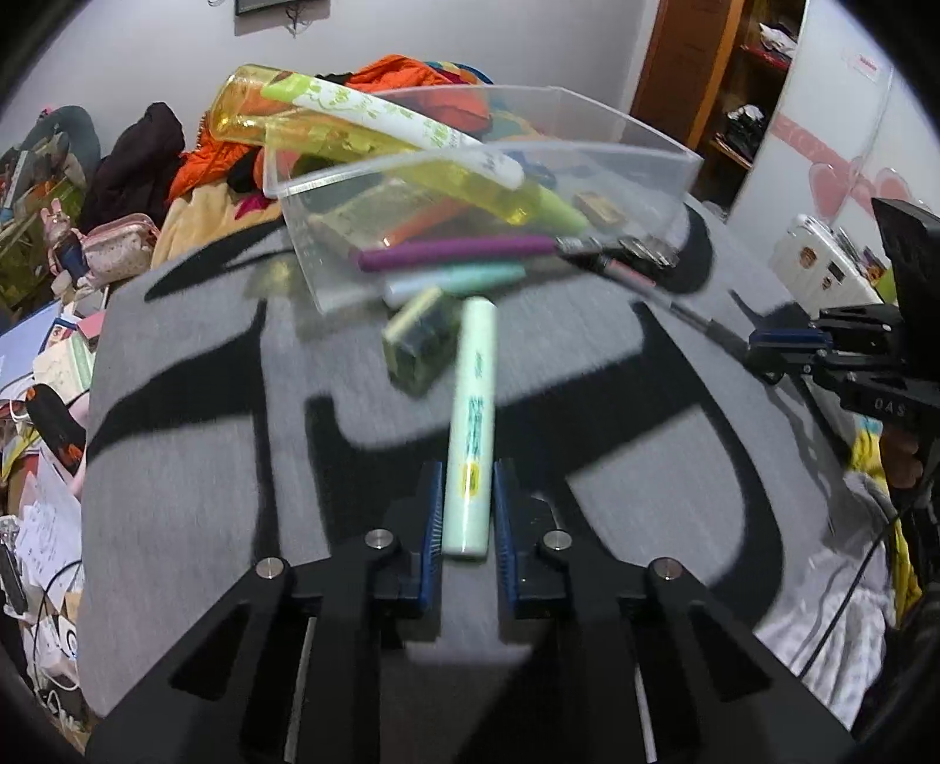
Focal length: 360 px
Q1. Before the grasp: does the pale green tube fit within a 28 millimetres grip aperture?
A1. yep

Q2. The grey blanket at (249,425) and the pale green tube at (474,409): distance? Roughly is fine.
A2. About 93 millimetres.

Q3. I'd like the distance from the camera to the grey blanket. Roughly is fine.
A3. Approximately 128 millimetres.

